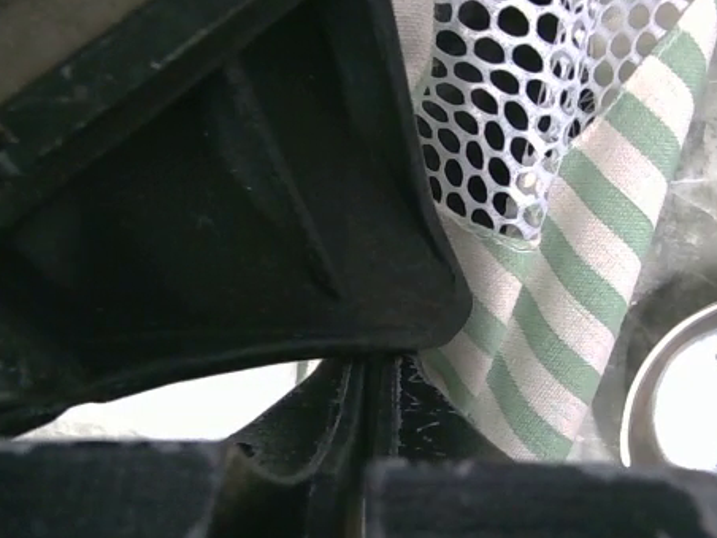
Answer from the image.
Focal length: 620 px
The picture puts point 278,464 at a depth of 72 millimeters.
The estimated depth of point 684,294 from the camera is 266 millimeters.
Of point 329,42 and point 213,435, the one farther from the camera is point 213,435.
The segment joining point 56,295 and point 329,42 has a length of 49 millimeters.
As the crow flies, point 670,367 to point 684,294 is 33 millimeters.
